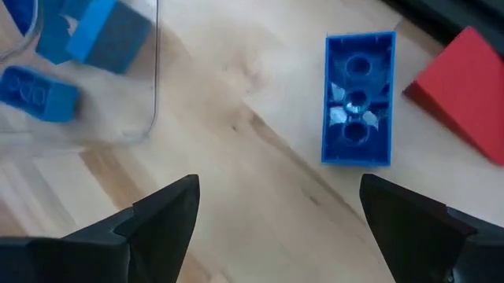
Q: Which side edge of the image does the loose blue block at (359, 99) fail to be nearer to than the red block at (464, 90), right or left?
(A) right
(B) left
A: (A) right
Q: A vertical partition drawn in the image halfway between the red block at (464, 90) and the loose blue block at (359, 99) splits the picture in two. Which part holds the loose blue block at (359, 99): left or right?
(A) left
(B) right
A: (A) left
